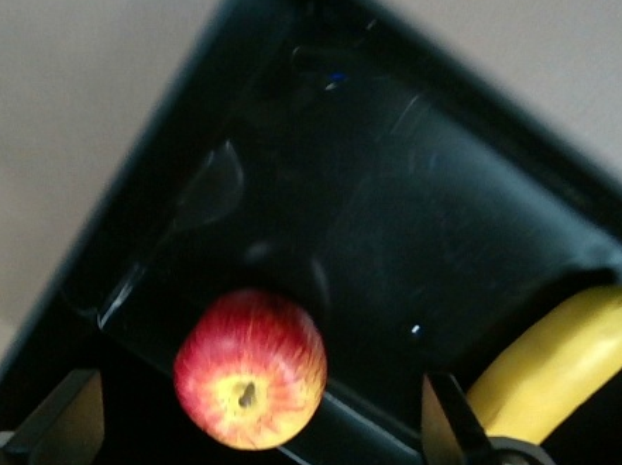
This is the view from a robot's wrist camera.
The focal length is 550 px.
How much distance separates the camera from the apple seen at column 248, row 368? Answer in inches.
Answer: 9.6 inches.
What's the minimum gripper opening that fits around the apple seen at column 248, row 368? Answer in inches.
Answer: 2.7 inches.
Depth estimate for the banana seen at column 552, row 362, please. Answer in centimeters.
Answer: 26.2 centimeters.
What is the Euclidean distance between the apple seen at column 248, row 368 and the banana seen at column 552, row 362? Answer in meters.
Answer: 0.146 meters.
